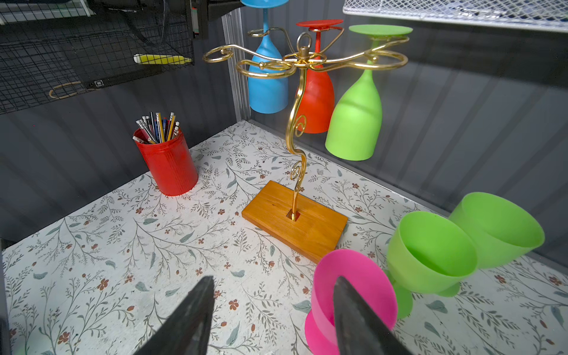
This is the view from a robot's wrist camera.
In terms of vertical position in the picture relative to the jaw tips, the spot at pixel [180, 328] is further down.
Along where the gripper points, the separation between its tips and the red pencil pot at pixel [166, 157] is 36.2 centimeters.
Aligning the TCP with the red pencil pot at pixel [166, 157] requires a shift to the left.
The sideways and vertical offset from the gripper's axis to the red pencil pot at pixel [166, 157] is 23.8 centimeters left and 8.7 centimeters down.
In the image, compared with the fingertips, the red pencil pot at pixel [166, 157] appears higher.
